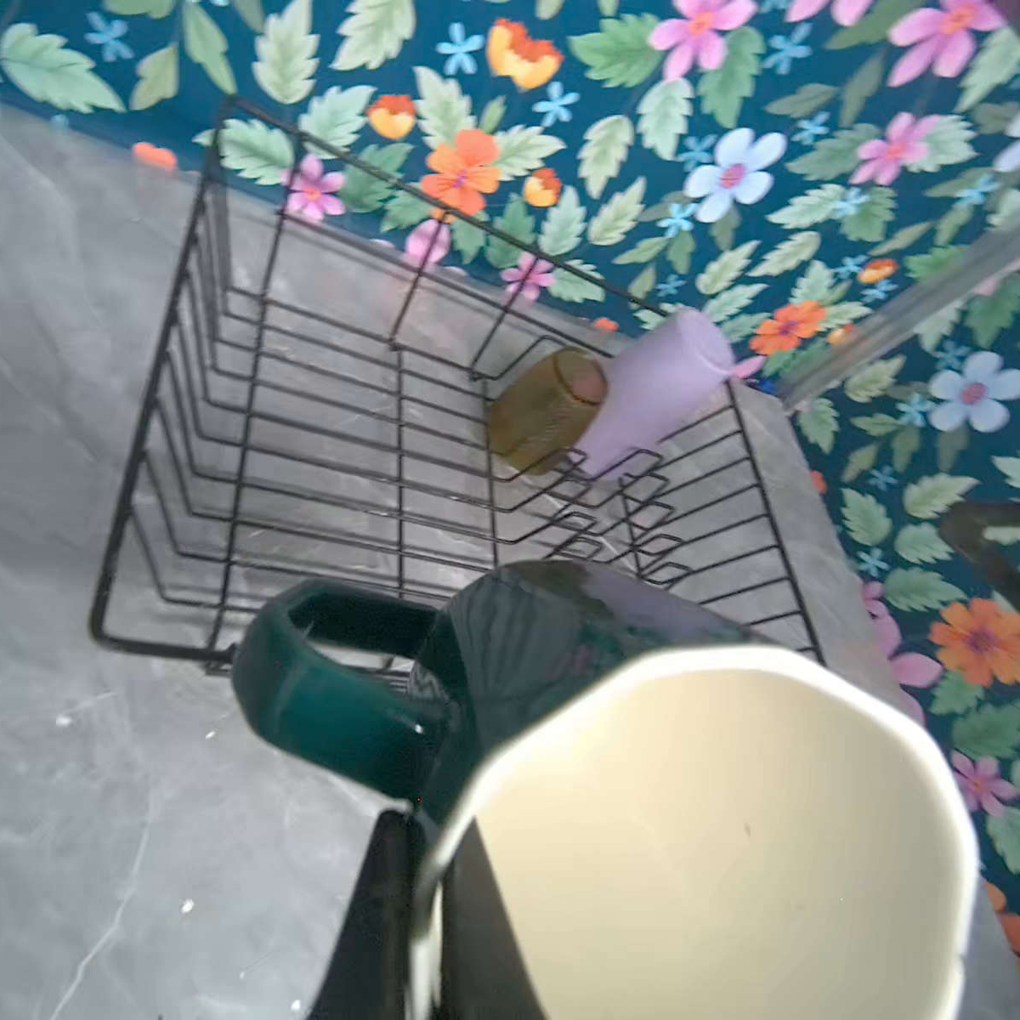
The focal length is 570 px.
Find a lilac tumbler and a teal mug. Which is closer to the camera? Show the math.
Lilac tumbler: pixel (677, 363), depth ~ 42.1 cm
Teal mug: pixel (756, 816), depth ~ 11.0 cm
Compare the depths: 11.0 < 42.1
Closer: teal mug
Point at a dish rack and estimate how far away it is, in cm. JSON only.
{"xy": [337, 355], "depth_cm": 46.3}
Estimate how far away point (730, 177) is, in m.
0.56
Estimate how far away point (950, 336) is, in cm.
68.9
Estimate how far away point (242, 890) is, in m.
0.29
